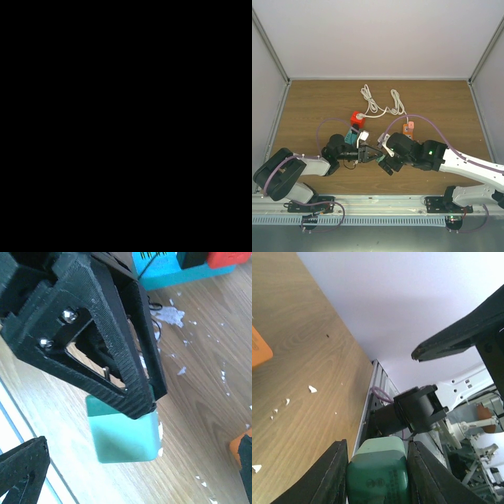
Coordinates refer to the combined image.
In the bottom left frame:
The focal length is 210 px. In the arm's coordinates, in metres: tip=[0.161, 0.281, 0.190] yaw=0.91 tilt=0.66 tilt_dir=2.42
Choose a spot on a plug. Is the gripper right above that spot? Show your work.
Plug: pixel (123, 436)
Going straight down, the gripper lands at: (141, 443)
Gap right in the image ≈ -0.011 m
Gap up in the image ≈ 0.004 m
Image right, in the arm's axes = (cos(yaw), sin(yaw)) = (cos(0.91), sin(0.91)) = (0.614, 0.790)
Image up, in the arm's axes = (-sin(yaw), cos(yaw)) = (-0.790, 0.614)
Move = gap right · image right + gap up · image up = -0.011 · (0.614, 0.790) + 0.004 · (-0.790, 0.614) = (-0.010, -0.006) m
Target = tip + move = (0.161, 0.281) + (-0.010, -0.006) = (0.151, 0.275) m
Distance to move = √((-0.010)² + (-0.006)²) = 0.012 m
Lined up (within 0.02 m)? 0.012 < 0.02, so yes
